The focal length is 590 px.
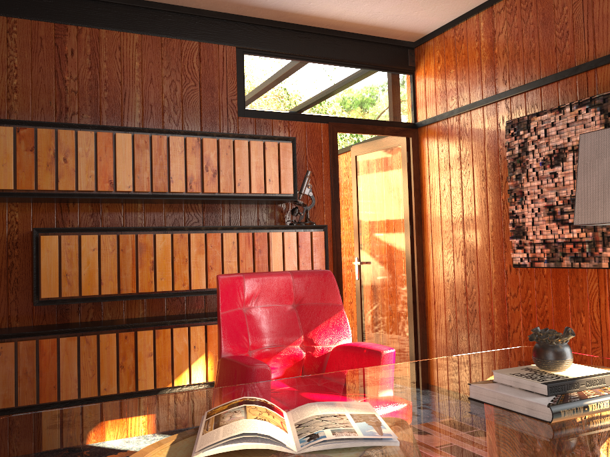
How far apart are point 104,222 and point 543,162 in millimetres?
2491

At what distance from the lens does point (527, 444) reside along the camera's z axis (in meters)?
1.20

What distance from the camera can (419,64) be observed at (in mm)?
4344

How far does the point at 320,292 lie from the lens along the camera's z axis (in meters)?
2.69

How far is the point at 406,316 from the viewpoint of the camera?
14.5ft

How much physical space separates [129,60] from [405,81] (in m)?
1.98

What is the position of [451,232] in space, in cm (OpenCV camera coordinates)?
(100, 3, 404)

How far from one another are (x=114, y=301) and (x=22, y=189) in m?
0.82

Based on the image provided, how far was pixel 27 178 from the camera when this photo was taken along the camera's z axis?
297 cm

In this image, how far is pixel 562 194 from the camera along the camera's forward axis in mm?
3104

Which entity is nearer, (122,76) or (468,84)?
(122,76)

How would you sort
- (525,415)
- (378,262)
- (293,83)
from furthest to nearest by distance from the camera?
(378,262), (293,83), (525,415)

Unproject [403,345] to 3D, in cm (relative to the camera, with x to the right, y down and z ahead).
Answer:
(74, 88, 445)

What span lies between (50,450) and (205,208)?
8.08 feet

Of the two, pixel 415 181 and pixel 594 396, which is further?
pixel 415 181

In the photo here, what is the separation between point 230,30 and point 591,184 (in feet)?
8.90

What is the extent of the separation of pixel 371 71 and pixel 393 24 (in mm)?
375

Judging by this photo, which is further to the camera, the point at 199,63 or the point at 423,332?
the point at 423,332

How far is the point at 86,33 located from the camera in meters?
3.42

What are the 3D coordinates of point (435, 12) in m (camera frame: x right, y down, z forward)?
(0.86, -1.41, 3.84)

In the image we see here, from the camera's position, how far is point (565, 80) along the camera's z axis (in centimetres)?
316

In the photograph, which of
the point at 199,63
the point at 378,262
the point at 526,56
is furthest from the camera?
the point at 378,262

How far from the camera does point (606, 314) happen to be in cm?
295
